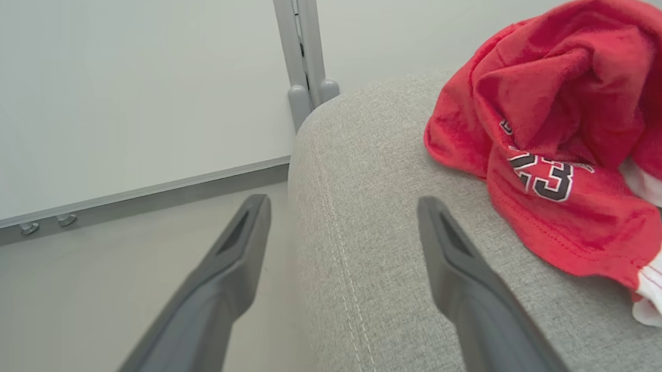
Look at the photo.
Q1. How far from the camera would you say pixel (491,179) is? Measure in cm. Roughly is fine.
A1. Depth: 23 centimetres.

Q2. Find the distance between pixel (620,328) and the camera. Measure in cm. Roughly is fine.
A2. It's 16 centimetres away.

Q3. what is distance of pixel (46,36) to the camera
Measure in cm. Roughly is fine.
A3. I'd say 60 centimetres.

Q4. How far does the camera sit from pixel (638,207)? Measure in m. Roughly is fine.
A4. Somewhere near 0.18 metres.

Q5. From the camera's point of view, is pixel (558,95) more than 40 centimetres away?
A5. No.

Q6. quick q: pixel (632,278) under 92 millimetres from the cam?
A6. No.

